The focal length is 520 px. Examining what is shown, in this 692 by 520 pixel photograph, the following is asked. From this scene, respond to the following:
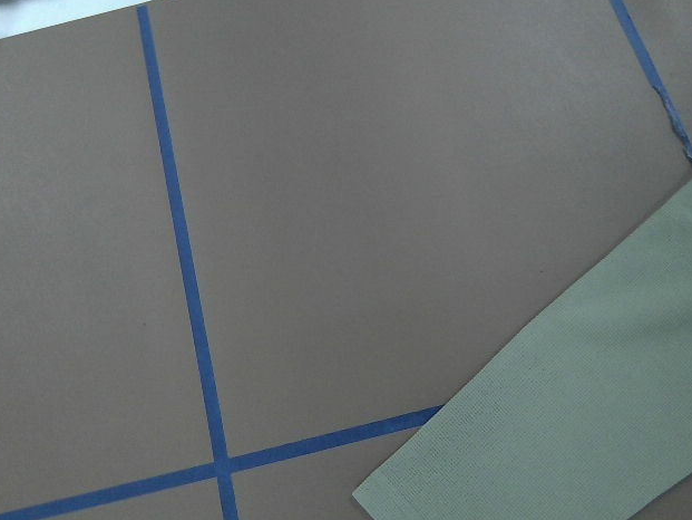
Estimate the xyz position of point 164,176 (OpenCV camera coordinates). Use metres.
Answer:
(-0.146, -0.067, 0.418)

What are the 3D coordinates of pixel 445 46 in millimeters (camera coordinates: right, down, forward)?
(84, -180, 439)

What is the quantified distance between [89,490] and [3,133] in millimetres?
298

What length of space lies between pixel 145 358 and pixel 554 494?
30.1 cm

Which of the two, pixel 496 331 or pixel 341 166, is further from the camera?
pixel 341 166

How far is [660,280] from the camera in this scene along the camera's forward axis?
380 millimetres

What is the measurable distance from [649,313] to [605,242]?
5.9 cm

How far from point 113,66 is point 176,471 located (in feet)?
1.102

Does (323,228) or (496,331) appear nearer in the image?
(496,331)

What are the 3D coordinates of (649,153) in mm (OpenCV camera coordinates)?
(237, -83, 407)

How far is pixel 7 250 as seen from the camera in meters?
0.406

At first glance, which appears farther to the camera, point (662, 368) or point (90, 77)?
point (90, 77)

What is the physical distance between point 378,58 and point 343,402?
0.922 ft

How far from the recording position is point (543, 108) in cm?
42.1

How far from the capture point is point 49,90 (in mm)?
442

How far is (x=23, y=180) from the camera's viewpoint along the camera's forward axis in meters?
0.421

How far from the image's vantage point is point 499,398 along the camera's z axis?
36.2cm

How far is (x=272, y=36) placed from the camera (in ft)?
1.471

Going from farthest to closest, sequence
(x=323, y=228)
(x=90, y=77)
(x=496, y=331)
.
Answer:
(x=90, y=77), (x=323, y=228), (x=496, y=331)

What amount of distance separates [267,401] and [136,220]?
17.6cm

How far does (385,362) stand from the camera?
1.224 ft

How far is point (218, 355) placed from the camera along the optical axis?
1.242 feet

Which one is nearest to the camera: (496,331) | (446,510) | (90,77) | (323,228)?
(446,510)
